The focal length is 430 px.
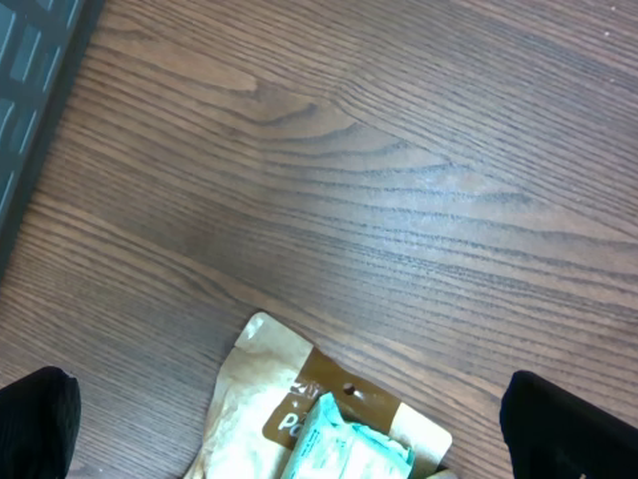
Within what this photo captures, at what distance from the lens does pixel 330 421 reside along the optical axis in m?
0.256

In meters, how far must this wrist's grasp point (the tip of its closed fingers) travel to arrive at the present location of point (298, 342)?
0.186

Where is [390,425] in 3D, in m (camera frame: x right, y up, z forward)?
(0.045, -0.120, 0.282)

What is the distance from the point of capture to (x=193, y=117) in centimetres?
26.9

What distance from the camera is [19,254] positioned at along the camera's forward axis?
268 millimetres

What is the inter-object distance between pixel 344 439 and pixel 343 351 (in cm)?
5.4

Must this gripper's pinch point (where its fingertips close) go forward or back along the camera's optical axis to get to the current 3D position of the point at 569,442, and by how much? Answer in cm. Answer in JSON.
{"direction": "back", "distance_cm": 2.1}

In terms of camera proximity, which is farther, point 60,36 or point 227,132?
point 227,132

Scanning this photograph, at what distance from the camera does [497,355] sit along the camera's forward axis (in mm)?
291

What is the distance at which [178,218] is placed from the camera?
0.273 meters

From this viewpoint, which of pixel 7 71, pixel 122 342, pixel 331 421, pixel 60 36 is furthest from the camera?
pixel 122 342

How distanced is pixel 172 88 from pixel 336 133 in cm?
10.9

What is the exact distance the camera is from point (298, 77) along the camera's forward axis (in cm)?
27.2

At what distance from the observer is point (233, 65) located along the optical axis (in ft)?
0.881

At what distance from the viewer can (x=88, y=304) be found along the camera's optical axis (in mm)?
273

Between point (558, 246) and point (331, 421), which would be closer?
point (331, 421)

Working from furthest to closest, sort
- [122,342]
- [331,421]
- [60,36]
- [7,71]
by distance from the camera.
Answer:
[122,342]
[331,421]
[60,36]
[7,71]

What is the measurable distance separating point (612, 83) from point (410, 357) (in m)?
0.213

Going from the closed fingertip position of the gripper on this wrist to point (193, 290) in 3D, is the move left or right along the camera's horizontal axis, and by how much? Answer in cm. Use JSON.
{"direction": "left", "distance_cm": 7.3}

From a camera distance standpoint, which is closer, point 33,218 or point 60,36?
point 60,36

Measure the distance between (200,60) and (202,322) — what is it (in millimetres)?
168

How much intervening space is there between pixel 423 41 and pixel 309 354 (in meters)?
0.209

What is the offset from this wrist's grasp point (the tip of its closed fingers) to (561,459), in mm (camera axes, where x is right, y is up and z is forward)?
(51, -3, -18)

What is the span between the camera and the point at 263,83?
0.271 metres

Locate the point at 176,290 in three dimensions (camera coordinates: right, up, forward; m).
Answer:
(-0.094, -0.034, 0.276)

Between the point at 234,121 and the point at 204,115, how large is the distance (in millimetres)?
20

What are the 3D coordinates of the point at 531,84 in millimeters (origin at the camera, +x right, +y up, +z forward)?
(131, 97, 281)
